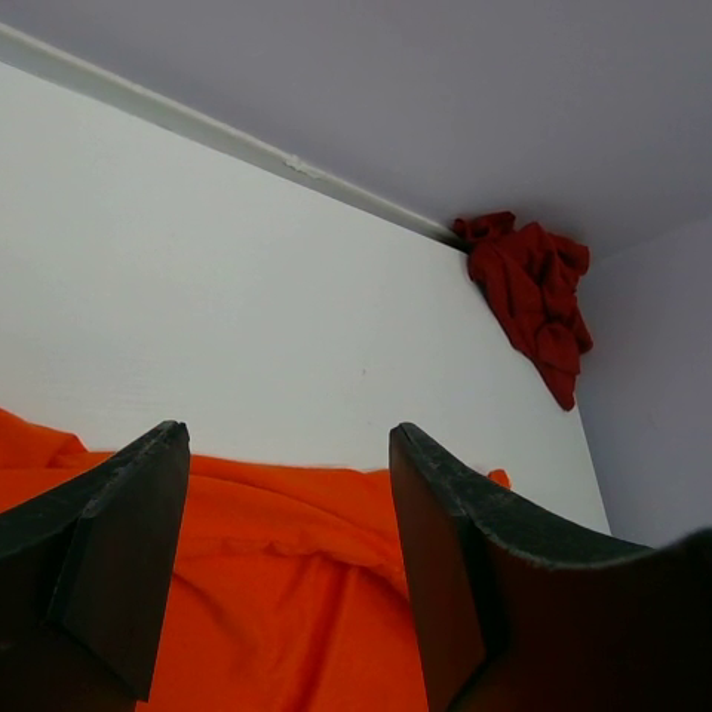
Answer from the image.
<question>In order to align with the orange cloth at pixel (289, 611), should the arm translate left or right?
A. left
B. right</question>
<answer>A</answer>
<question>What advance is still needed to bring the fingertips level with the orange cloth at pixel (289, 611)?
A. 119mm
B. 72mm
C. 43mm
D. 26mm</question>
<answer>C</answer>
